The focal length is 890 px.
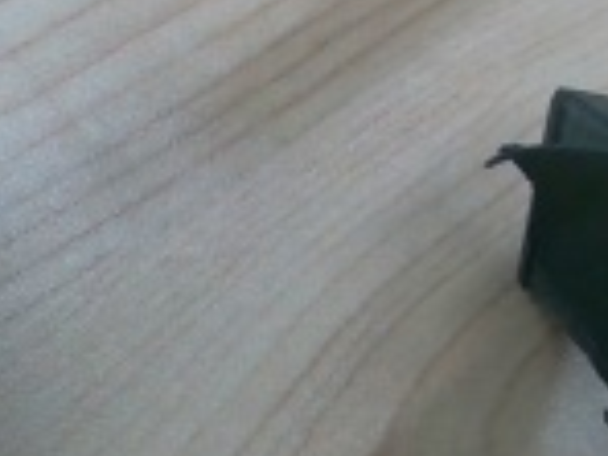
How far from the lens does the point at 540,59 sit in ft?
0.41

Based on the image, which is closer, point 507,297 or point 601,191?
point 601,191

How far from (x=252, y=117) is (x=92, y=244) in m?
0.03

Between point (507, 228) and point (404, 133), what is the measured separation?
0.66 inches

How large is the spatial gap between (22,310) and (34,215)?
1.2 cm

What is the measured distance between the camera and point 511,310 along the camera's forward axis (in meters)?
0.11

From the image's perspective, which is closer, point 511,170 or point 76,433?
point 76,433

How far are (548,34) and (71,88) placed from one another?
64 millimetres

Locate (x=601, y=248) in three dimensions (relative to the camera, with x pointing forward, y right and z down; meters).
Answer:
(0.091, 0.027, 0.002)

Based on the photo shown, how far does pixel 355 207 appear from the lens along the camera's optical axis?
0.367ft

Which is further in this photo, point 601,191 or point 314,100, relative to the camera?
point 314,100

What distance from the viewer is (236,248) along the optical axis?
107 mm

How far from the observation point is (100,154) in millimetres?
109

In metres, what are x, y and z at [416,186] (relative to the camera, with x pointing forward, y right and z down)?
(0.114, 0.013, -0.005)

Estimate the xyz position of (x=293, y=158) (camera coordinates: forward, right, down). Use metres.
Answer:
(0.113, -0.002, -0.009)

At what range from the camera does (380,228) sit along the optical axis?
0.11m

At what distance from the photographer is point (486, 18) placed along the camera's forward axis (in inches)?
4.94

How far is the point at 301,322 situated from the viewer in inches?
4.15

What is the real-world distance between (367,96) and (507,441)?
45 millimetres

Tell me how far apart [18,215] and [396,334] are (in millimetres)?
47

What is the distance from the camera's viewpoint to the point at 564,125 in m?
0.10
